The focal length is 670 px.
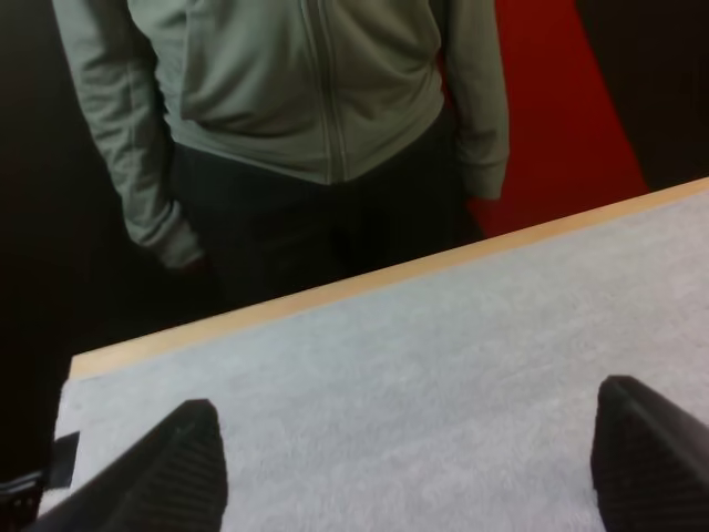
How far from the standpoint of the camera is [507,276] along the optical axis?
0.71m

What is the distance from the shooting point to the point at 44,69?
873mm

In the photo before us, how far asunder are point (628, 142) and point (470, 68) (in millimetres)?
355

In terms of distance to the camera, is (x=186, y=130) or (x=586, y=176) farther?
(x=586, y=176)

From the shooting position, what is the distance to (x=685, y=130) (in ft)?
3.60

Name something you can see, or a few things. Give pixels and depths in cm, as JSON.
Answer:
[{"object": "person", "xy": [299, 89], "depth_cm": 73.2}]

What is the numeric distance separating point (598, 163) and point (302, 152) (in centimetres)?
53.0

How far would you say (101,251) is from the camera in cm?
101.4

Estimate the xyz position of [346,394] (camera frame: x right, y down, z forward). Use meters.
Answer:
(-0.020, 0.106, 0.615)

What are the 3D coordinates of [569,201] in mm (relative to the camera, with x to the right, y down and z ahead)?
(332, -126, 1115)

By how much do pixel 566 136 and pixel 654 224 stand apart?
355 mm

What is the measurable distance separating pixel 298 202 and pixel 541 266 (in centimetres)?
31.5

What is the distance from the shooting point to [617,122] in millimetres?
1060

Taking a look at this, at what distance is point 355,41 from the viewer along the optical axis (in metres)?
0.71

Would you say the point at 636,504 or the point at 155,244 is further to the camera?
the point at 155,244

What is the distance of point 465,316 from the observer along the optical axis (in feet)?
2.21

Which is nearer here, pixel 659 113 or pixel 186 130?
pixel 186 130

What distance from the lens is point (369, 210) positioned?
0.89 meters
